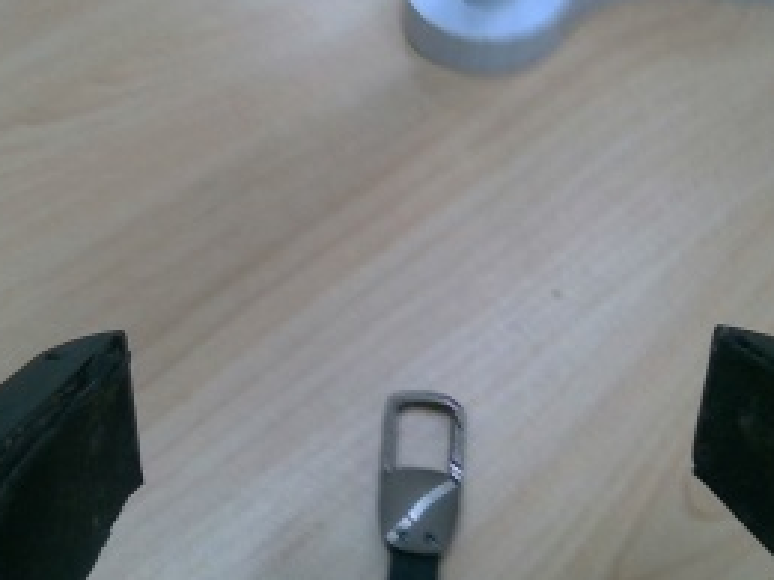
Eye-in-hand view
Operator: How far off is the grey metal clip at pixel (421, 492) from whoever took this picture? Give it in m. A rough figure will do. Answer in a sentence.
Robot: The z-distance from the camera to the grey metal clip at pixel (421, 492) is 0.16 metres.
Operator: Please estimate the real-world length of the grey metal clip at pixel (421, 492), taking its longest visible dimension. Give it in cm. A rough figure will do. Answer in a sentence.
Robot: At full length, the grey metal clip at pixel (421, 492) measures close to 4 centimetres.
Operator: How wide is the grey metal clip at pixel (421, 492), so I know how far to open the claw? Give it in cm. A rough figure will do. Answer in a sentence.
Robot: For the grey metal clip at pixel (421, 492), the width is 2 centimetres.
